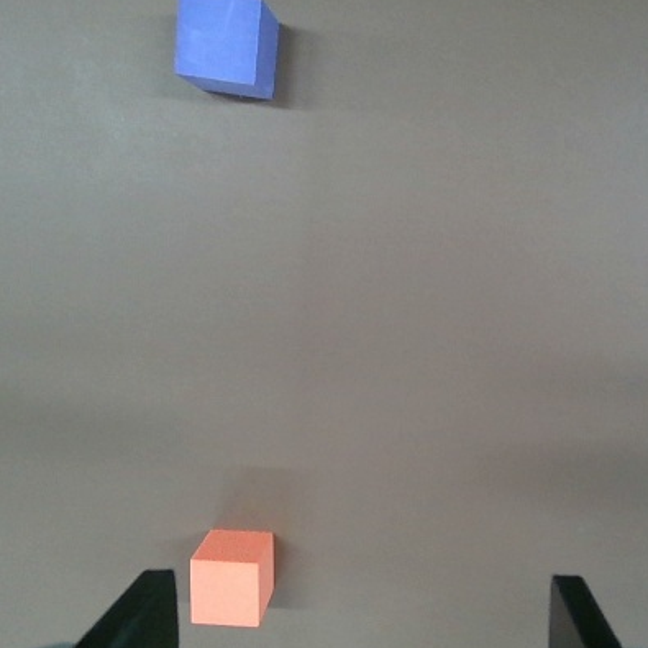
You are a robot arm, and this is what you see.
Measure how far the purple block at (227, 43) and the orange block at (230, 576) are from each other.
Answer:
43 centimeters
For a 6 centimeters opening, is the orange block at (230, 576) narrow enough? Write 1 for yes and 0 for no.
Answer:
0
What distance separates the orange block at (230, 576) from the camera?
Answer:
55 centimeters
